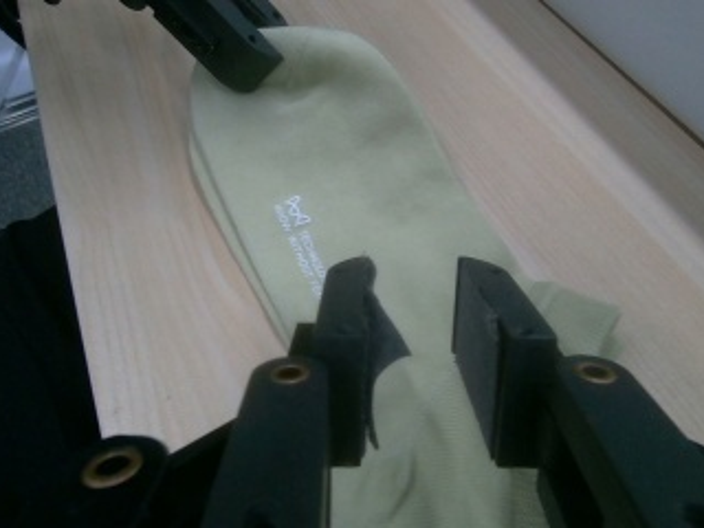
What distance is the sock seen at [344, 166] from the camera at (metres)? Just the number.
0.192
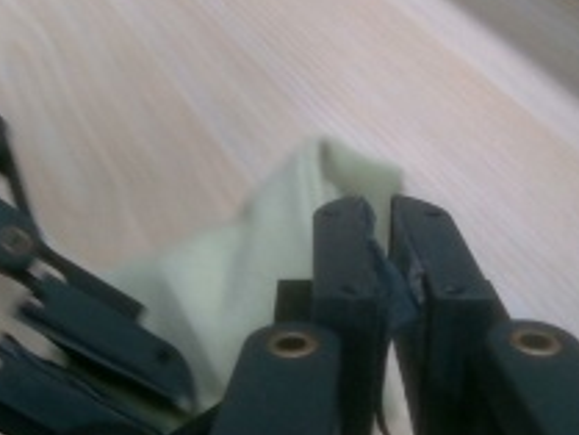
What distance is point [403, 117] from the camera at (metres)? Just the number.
0.188
